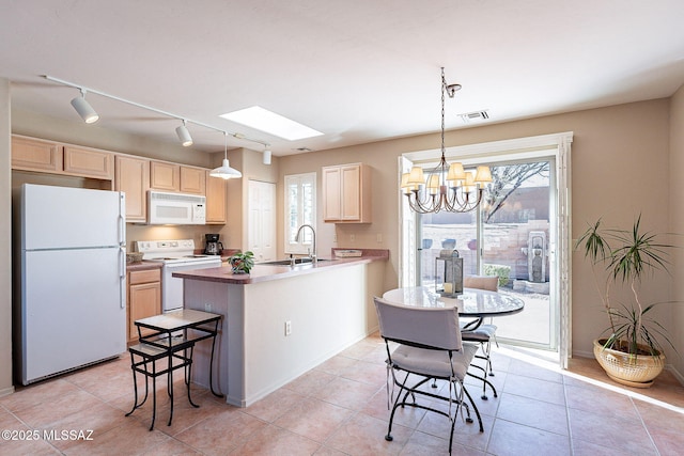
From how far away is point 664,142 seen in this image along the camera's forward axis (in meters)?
3.20

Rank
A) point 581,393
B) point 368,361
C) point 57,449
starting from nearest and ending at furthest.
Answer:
point 57,449 → point 581,393 → point 368,361

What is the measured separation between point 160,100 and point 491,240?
3800mm

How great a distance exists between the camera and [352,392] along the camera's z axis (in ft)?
9.27

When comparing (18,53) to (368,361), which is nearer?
(18,53)

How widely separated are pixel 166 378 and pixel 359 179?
300 cm

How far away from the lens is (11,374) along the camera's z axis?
2.81 metres

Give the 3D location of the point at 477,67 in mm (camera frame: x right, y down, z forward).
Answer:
(1011, -1199, 2631)

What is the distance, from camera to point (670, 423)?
2.36 metres

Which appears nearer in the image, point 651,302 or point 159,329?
point 159,329

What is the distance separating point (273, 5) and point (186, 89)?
1458mm

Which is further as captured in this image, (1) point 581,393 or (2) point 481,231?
(2) point 481,231

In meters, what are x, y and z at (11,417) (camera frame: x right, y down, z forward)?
(-2.31, 1.32, 2.45)

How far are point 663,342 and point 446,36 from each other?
3.38 metres

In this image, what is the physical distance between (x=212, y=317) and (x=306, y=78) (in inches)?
78.5

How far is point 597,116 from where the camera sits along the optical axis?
3451 millimetres

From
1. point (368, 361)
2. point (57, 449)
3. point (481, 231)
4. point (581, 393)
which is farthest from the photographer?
point (481, 231)

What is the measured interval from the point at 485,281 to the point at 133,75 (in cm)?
355

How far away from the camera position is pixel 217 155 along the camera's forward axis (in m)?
5.41

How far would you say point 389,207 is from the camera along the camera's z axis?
4.62m

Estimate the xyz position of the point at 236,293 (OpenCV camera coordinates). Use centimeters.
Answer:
(-78, 48, 261)

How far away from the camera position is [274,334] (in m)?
2.88

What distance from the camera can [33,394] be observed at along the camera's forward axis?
279 centimetres
